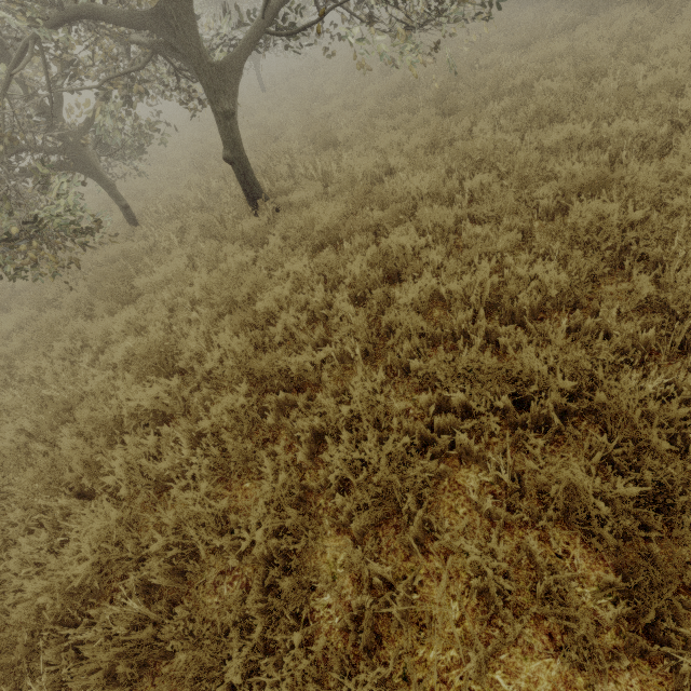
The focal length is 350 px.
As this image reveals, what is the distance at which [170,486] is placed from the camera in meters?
3.56

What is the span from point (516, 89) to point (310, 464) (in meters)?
9.25

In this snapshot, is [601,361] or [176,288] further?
[176,288]

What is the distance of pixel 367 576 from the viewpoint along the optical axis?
2508 millimetres

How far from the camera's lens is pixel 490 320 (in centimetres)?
400

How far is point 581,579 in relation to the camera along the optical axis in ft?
7.43

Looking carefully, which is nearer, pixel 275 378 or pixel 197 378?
pixel 275 378

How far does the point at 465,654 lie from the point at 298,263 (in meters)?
4.65

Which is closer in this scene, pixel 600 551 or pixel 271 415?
pixel 600 551

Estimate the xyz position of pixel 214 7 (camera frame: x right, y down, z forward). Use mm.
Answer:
(-6253, -16134, 16469)

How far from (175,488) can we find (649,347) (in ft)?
15.0

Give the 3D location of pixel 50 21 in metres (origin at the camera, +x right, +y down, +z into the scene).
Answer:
(-4.64, -5.10, 5.43)

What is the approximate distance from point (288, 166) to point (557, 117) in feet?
20.0

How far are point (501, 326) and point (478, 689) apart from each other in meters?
3.06

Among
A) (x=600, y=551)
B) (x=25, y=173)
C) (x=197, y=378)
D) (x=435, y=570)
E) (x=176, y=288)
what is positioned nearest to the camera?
(x=600, y=551)

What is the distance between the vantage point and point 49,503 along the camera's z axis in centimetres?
355

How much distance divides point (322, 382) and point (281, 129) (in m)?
12.0

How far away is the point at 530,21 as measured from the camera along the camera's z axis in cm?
1245

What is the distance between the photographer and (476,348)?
11.2 ft

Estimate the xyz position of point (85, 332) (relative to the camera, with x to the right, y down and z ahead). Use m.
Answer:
(-4.55, -0.24, 6.05)

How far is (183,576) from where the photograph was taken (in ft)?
9.97

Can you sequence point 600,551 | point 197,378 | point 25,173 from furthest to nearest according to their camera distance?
1. point 25,173
2. point 197,378
3. point 600,551

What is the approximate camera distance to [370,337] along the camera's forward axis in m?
4.09
